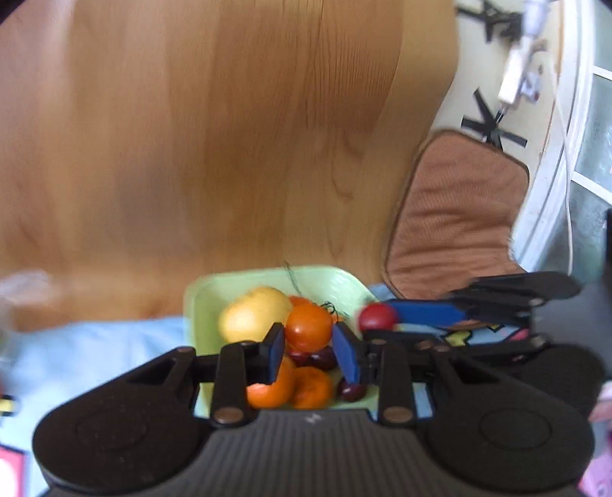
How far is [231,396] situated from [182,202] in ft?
0.809

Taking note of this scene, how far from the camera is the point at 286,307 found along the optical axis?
0.781 ft

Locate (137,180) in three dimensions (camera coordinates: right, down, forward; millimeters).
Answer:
(-163, -67, 237)

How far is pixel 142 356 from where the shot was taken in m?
0.225

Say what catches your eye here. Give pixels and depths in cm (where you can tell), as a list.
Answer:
- pale green plate [206,298]: 25.6 cm
- brown cushion [455,213]: 41.1 cm
- yellow fruit [251,315]: 22.3 cm
- red tomato [377,317]: 18.0 cm
- orange tomato [308,325]
- light blue patterned cloth [94,344]: 22.0 cm

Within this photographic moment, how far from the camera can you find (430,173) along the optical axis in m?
0.357

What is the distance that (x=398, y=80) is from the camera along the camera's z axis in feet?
0.851

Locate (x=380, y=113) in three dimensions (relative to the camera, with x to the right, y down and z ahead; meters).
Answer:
(0.081, -0.150, 0.285)

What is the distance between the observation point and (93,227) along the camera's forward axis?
0.242 meters

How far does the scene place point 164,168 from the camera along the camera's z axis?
242 mm

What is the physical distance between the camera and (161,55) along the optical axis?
17.9 cm

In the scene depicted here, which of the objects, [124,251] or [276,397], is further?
[124,251]

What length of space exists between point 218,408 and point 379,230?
0.365m

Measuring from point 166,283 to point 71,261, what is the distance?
0.410ft

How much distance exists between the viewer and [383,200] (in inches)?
14.63

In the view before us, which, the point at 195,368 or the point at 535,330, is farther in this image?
the point at 535,330

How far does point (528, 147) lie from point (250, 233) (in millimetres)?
576

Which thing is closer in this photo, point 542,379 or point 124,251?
point 542,379
